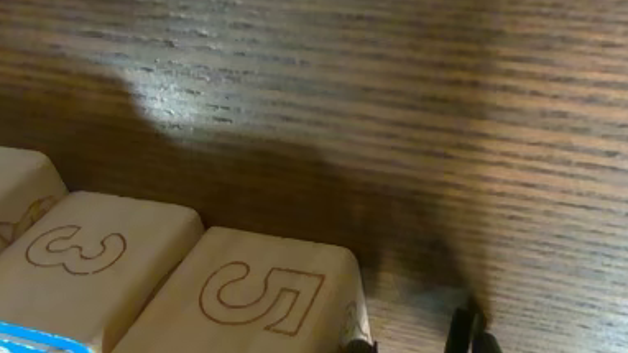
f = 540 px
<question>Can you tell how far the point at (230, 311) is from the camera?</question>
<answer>85 mm</answer>
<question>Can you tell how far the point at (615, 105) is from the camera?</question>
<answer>59 mm</answer>
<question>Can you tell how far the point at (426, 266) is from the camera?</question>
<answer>89 mm</answer>
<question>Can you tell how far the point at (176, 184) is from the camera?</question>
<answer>101 mm</answer>
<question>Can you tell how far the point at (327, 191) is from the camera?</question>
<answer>87 mm</answer>
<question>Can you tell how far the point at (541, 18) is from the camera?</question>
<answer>57 mm</answer>
